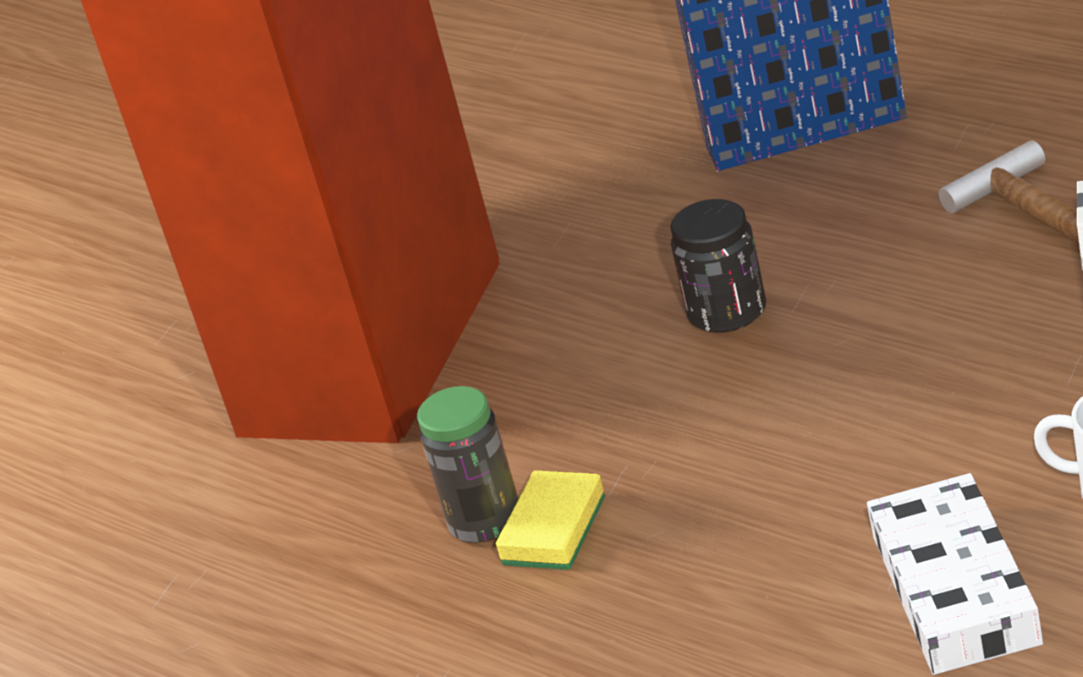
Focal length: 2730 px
**Estimate how far from the lens the sponge at (551,520) is. In m, please. Reply in plain English.**
In this image, the depth of the sponge at (551,520) is roughly 2.35 meters.

**Work out which of the point at (165,51) and the point at (819,104) is closer to the camera. Reply in plain English.**
Weighing the point at (165,51) against the point at (819,104) for camera distance, the nearer is the point at (165,51).

**Compute the norm of the vector from the hammer at (1012,189) to the jar at (467,463). In m, please. Reply in plain English.**
The hammer at (1012,189) and the jar at (467,463) sit about 0.64 meters from each other.

**Estimate how far from the lens the jar at (467,463) is. In m, please. Reply in plain English.**
From where the picture was taken, the jar at (467,463) is about 2.33 meters away.

**Depth-wise, which is further back, the point at (185,112) or the point at (685,130)? Reply in plain English.**
Depth comparison of the point at (185,112) and the point at (685,130): the farther is the point at (685,130).

**Could you work out the distance between the sponge at (551,520) and the point at (911,495), in m? Reply in plain English.**
A string stretched from the sponge at (551,520) to the point at (911,495) would measure 0.31 meters.

**how far between the point at (819,104) and the point at (685,130)
In m, please. Reply in plain English.**
The segment joining the point at (819,104) and the point at (685,130) has a length of 0.17 meters.

**camera to the point at (413,391) distance pls
In m, please. Reply in plain English.**
From the viewpoint of this photo, the point at (413,391) is 2.56 meters away.

